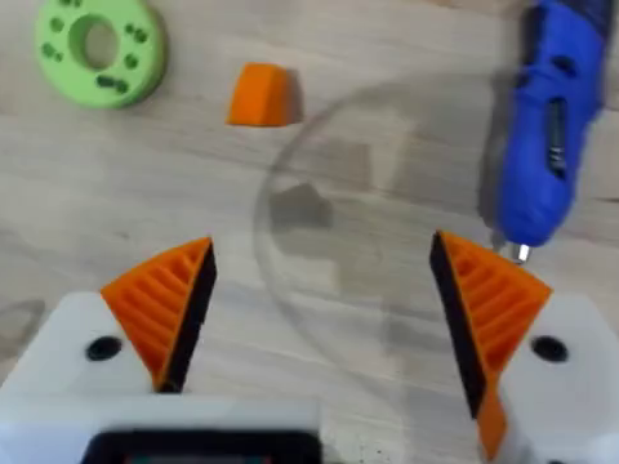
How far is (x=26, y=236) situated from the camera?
1.267ft

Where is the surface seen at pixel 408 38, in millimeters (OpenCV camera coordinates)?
(69, -136, 328)

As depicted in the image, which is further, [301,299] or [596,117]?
[301,299]

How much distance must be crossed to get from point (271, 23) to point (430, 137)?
13.9cm

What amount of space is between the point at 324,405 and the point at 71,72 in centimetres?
32.1

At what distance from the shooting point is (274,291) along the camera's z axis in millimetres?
377

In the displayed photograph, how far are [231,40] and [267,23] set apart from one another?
0.029 meters

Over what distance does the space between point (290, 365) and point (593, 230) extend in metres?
0.254

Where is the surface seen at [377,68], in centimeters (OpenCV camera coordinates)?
(4.8, -11.6, 33.4)

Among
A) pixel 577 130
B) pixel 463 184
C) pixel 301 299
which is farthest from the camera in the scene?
pixel 301 299

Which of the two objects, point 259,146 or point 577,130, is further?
point 259,146

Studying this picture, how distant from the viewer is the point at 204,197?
0.365m

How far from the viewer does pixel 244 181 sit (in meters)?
0.359

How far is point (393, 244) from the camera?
35.9cm

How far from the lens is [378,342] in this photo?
0.378 meters

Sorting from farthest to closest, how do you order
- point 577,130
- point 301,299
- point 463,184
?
point 301,299 > point 463,184 > point 577,130

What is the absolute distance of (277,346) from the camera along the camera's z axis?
38.7 centimetres

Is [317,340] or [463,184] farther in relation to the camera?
[317,340]

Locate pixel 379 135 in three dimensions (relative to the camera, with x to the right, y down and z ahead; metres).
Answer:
(0.051, -0.070, 0.343)

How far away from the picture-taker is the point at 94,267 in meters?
0.387

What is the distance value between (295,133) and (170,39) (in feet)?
0.372

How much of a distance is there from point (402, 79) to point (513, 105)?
0.252ft

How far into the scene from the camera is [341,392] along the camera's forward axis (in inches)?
15.41
